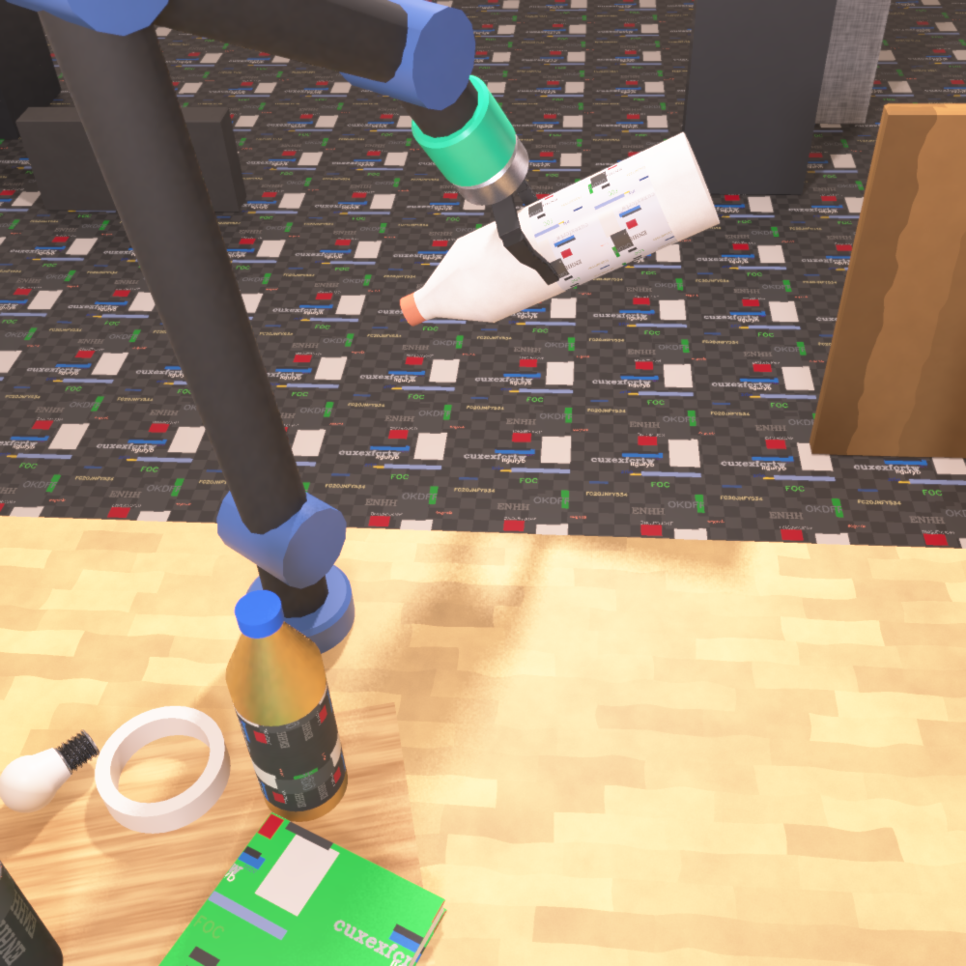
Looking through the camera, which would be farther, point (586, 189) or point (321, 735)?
point (586, 189)

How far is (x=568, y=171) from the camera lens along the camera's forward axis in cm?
298.2

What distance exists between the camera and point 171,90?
0.602 meters

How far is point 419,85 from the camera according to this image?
769 millimetres

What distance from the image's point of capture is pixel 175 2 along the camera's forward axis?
58.3 centimetres

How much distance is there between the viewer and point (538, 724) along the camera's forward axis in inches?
34.21

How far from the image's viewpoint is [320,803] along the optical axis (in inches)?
31.63

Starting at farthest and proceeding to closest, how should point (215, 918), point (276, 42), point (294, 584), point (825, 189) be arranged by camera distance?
point (825, 189) → point (294, 584) → point (215, 918) → point (276, 42)

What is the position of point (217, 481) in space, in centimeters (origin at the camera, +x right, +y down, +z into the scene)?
(-51.5, -0.3, 208.9)

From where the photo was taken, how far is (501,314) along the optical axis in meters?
1.039

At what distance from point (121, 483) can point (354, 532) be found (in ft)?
3.958

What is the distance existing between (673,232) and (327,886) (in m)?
0.623

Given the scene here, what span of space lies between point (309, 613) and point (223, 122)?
2144 millimetres

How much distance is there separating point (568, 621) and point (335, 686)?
0.687ft

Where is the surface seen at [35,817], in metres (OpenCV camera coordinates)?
(-0.343, 0.256, 0.823)

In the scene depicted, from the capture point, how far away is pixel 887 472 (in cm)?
203.8

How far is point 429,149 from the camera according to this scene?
857 millimetres

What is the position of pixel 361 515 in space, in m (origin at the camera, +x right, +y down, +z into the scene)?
(-0.226, 0.060, 2.005)

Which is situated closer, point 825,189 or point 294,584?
point 294,584

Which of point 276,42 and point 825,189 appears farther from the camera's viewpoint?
point 825,189

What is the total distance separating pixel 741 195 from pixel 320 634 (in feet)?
7.491

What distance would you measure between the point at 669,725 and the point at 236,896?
1.162 feet

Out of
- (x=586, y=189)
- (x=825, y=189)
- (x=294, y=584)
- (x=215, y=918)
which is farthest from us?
(x=825, y=189)
